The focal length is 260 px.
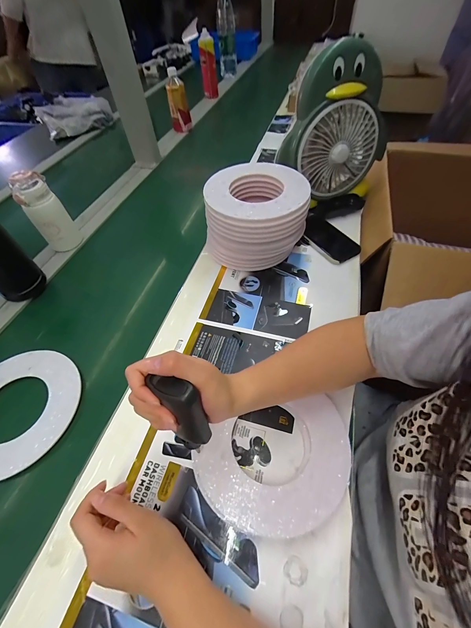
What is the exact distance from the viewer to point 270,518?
0.296 metres

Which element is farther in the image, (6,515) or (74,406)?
(74,406)

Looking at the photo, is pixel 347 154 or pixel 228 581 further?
pixel 347 154

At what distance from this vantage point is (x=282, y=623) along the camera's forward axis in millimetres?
261

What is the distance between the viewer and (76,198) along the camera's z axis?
1250 millimetres

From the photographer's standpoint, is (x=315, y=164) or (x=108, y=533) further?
(x=315, y=164)

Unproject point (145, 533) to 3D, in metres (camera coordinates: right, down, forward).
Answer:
(-0.087, 0.213, 0.256)

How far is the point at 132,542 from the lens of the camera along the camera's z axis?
0.245 m

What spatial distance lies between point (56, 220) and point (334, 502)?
0.727 meters

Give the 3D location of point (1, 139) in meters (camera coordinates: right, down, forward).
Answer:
(-1.169, -0.872, 1.318)

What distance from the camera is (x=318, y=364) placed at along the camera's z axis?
34.6 centimetres

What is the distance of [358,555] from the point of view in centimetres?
36.9

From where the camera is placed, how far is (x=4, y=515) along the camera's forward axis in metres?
0.320

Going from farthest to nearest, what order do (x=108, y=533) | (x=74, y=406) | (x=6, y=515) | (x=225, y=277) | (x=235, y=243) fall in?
1. (x=225, y=277)
2. (x=235, y=243)
3. (x=74, y=406)
4. (x=6, y=515)
5. (x=108, y=533)

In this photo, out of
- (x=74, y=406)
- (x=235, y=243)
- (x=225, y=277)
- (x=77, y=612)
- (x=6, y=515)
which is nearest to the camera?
(x=77, y=612)

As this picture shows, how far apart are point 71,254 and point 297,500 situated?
64.4 cm

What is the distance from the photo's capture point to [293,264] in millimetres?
559

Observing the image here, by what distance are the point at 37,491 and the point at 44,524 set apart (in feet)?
0.131

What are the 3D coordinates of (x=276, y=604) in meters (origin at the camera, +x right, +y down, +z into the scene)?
(0.042, 0.297, 0.269)

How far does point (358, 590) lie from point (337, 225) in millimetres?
629

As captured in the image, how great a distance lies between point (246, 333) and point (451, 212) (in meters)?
0.871

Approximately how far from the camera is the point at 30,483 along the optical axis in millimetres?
344

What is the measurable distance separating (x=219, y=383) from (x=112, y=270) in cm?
55.5
